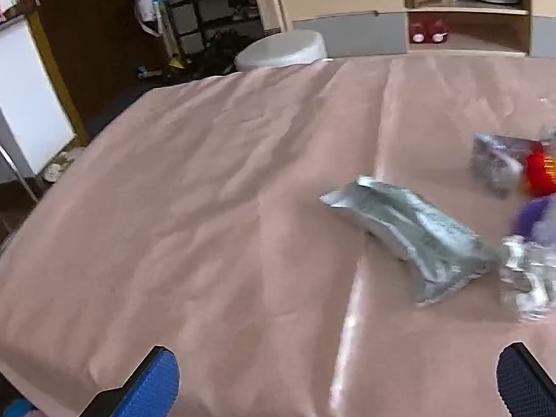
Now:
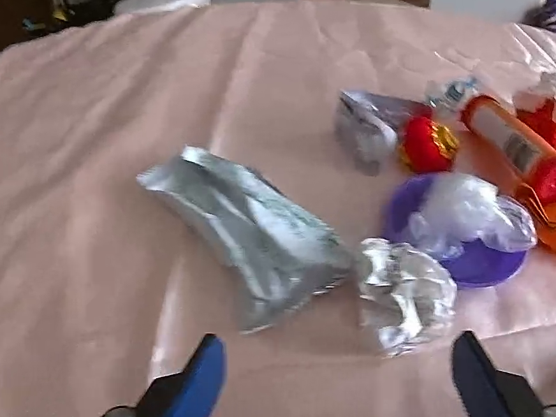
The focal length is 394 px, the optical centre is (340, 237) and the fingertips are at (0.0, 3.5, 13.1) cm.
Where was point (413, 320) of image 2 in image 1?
[542, 291]
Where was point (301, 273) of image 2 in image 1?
[459, 264]
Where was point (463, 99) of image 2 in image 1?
out of view
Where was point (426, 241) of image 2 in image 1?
[546, 243]
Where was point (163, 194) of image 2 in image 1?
[345, 209]
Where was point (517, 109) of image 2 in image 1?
out of view
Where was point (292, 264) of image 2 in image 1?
[453, 257]
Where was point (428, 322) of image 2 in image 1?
[551, 298]
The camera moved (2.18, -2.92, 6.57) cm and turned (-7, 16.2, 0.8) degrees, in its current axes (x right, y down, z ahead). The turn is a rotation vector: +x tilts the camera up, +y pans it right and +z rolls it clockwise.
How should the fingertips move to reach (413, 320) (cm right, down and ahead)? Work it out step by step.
Same point in image 1: (542, 291)
Lens distortion: significant, but it mostly cancels in the depth
With the camera's turn undone = (542, 291) rotated by (7, -16.2, -0.8) degrees = (415, 238)
Shift in y = 238 - 320 = -82 px
Pixels from centre = 238 - 237 = 1 px
Depth = (focal length × move down - pixels from centre × move ahead) / shift = (394 × (-2.92) - 1 × 6.57) / (-82) = (-1150.48 - 6.57) / (-82) = -1157.05 / (-82) = 14.1 cm
Right of the camera = (x - centre x) × depth / focal length = (413 - 340) × 14.1 / 394 = 2.6 cm
Down from the camera = (y - centre y) × depth / focal length = (320 - 237) × 14.1 / 394 = 3.0 cm
From the fingertips = (right, down, depth) - fingertips = (2.6, 3.0, 14.1) - (0.0, 3.5, 13.1) = (2.6, -0.5, 1.0) cm
Is that point where the fingertips would close? maybe
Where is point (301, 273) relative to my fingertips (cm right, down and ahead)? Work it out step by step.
Same point in image 1: (459, 264)
Lens distortion: small
With the camera's turn undone = (459, 264) rotated by (7, -16.2, -0.8) degrees = (344, 215)
Shift in y = 215 - 273 = -58 px
Pixels from centre = 215 - 237 = -22 px
Depth = (focal length × move down - pixels from centre × move ahead) / shift = (394 × (-2.92) - (-22) × 6.57) / (-58) = (-1150.48 - (-144.54)) / (-58) = -1005.94 / (-58) = 17.3 cm
Right of the camera = (x - centre x) × depth / focal length = (301 - 340) × 17.3 / 394 = -1.7 cm
Down from the camera = (y - centre y) × depth / focal length = (273 - 237) × 17.3 / 394 = 1.6 cm
From the fingertips = (right, down, depth) - fingertips = (-1.7, 1.6, 17.3) - (0.0, 3.5, 13.1) = (-1.7, -1.9, 4.2) cm
Is that point where the fingertips would close? no
